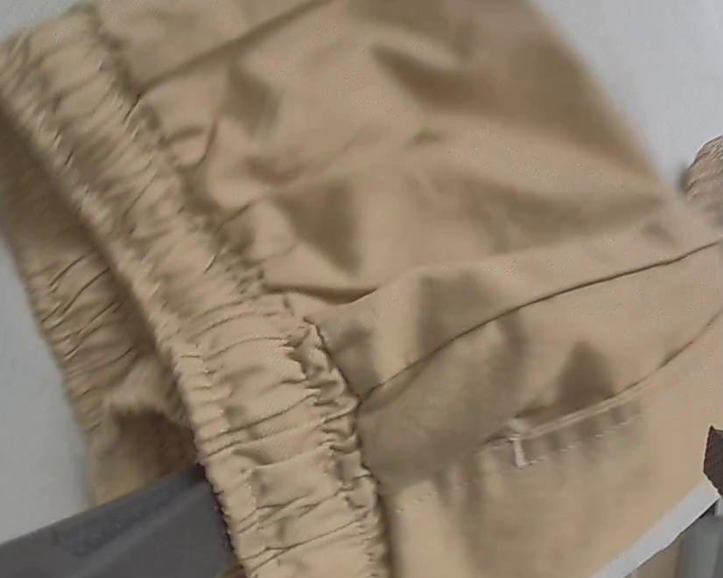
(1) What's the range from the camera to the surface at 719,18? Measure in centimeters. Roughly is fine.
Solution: 81 centimeters.
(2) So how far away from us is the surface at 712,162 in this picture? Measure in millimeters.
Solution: 389 millimeters.
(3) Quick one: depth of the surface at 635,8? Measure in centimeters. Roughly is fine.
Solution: 37 centimeters.
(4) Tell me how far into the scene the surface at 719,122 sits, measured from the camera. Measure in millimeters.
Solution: 652 millimeters.
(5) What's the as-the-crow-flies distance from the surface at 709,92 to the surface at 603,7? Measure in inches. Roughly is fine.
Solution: 20 inches.
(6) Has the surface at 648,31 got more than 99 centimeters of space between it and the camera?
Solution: No.
